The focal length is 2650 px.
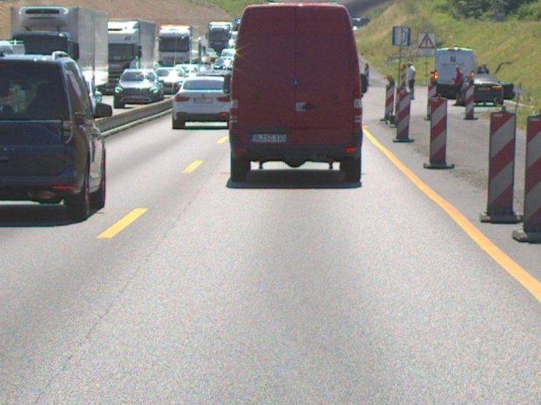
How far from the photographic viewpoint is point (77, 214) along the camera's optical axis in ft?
97.7

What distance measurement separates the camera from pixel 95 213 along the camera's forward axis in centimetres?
2794

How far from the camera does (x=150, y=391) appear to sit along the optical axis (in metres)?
13.2

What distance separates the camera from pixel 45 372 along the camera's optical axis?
14082mm

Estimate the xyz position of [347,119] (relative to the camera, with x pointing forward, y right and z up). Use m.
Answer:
(37.77, 1.10, 1.18)

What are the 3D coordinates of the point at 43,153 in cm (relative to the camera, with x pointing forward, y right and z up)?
(2748, -235, 51)

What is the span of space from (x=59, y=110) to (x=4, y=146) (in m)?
0.76

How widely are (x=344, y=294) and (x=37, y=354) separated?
479cm

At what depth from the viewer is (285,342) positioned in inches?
618

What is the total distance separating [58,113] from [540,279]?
28.0ft

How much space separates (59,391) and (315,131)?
24505mm

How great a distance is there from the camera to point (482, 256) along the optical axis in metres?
23.4

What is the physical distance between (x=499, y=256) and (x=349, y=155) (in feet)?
47.4

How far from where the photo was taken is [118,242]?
25189 mm

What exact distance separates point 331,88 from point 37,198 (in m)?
10.6

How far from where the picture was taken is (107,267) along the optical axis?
2191 cm

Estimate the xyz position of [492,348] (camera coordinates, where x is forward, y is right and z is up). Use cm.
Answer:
(1532, 128, -84)

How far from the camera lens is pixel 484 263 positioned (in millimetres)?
22383
